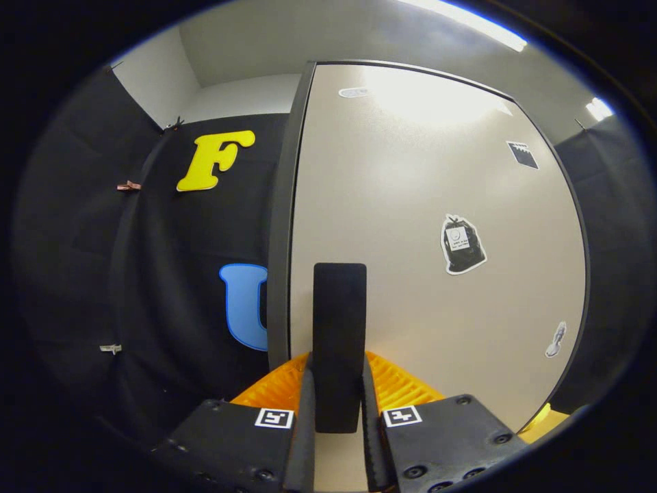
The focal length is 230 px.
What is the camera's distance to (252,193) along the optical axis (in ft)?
2.170

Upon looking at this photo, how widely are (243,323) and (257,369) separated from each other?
0.169 metres

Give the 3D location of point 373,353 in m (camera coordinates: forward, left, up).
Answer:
(0.128, -0.030, -0.081)

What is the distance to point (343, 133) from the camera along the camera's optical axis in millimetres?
180

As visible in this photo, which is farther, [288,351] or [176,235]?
[176,235]

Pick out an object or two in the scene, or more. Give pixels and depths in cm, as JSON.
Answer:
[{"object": "beige cabinet door", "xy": [442, 205], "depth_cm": 15.9}]

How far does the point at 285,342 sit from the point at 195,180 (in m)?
0.773

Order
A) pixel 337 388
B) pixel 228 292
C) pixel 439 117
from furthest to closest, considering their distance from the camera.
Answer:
pixel 228 292 > pixel 439 117 > pixel 337 388

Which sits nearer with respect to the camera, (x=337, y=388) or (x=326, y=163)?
(x=337, y=388)

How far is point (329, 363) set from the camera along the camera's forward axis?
99mm

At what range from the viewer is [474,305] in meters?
0.140

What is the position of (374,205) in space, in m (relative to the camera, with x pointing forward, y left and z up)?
(0.163, -0.035, 0.035)

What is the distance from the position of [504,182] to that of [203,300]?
72.9 cm

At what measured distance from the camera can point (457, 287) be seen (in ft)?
0.474

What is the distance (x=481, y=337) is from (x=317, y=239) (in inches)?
6.36

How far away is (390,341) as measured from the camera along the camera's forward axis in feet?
0.455

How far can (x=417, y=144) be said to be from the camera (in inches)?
6.83

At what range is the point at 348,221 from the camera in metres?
0.161
